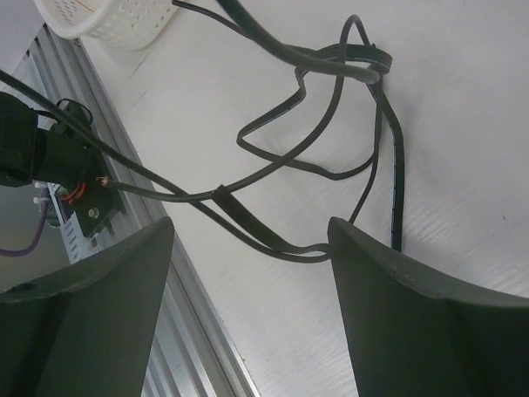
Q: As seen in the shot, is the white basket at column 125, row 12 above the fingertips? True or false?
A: True
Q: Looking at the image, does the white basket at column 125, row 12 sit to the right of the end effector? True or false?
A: False
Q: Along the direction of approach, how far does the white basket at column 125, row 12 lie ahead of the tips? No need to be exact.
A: Around 29cm
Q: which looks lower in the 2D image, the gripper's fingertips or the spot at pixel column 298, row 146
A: The gripper's fingertips
